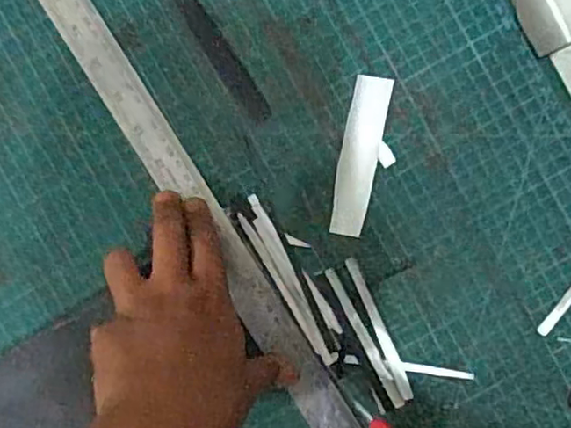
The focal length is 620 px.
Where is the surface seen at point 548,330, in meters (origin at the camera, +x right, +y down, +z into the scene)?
(0.170, 0.076, 0.409)

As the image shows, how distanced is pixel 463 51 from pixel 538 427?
9.76 inches

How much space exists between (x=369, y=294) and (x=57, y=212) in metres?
0.210

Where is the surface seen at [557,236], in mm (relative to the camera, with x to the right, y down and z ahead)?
(174, 15, 409)

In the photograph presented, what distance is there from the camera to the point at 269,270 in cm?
40.2

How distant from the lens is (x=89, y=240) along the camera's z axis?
0.402m

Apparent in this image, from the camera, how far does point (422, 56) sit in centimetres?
40.7

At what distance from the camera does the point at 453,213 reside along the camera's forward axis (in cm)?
41.1

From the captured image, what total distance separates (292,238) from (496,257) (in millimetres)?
133

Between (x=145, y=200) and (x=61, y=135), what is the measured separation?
0.070m

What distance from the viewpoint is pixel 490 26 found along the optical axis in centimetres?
40.6

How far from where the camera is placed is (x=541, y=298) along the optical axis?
409 mm

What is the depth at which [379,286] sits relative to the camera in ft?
1.336

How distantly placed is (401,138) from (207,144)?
0.126 meters

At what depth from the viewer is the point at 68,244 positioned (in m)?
0.402

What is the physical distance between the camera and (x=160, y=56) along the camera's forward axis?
0.402 meters

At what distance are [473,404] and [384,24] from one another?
0.829 feet

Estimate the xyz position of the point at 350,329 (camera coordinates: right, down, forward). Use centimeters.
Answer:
(4.2, 7.5, 40.5)
